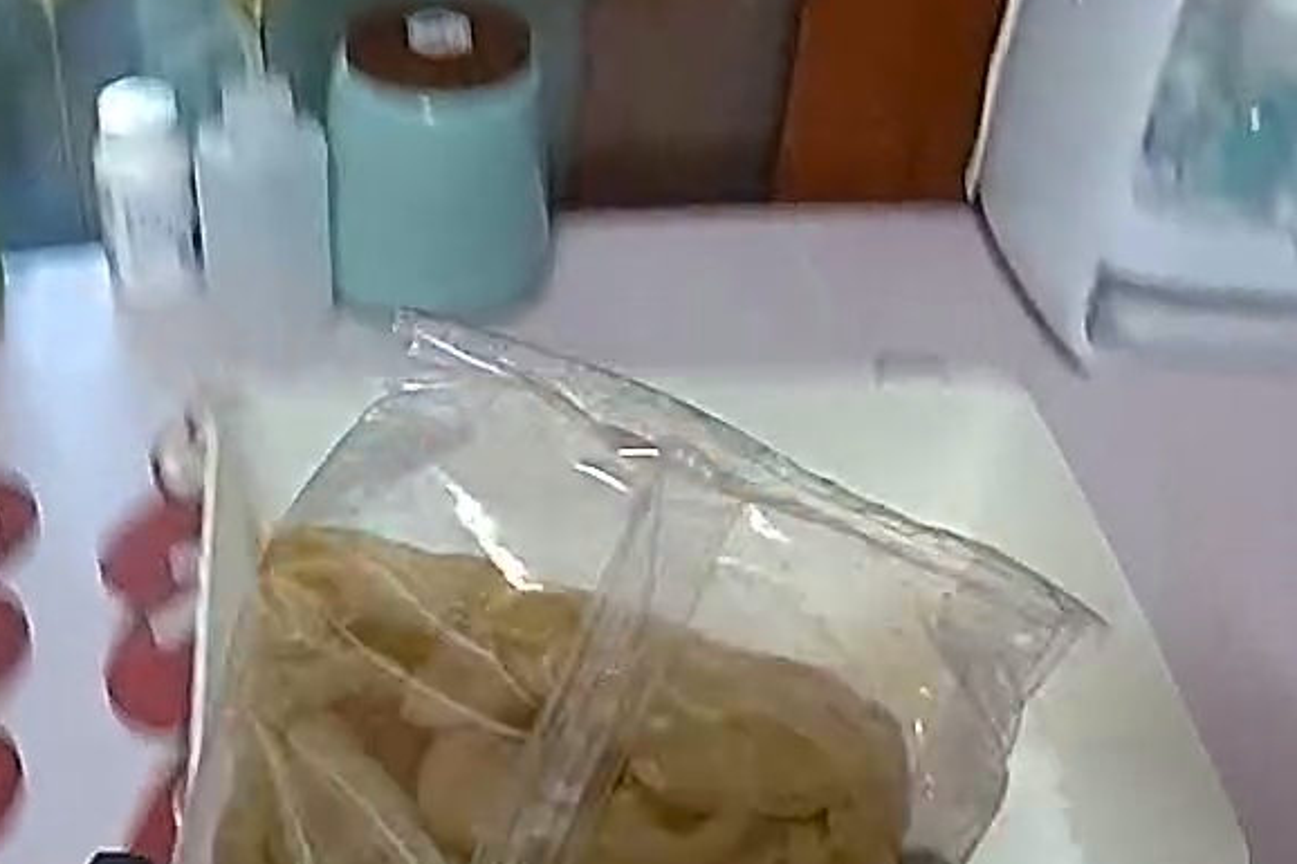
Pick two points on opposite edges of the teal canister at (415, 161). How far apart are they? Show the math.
True span ≈ 9.7 cm
Edge pixels: (332, 165), (543, 155)
Span in the image = sqrt((543 - 332)^2 + (165 - 155)^2) = 211 px
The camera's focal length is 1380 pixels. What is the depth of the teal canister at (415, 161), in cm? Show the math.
Distance from the camera = focal length * true span / span in the image = 1380 * 9.7 / 211 = 63.4 cm
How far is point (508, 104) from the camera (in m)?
0.596
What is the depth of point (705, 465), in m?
0.104
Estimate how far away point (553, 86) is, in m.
0.743
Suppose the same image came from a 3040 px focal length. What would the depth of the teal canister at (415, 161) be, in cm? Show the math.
Distance from the camera = focal length * true span / span in the image = 3040 * 9.7 / 211 = 139.8 cm
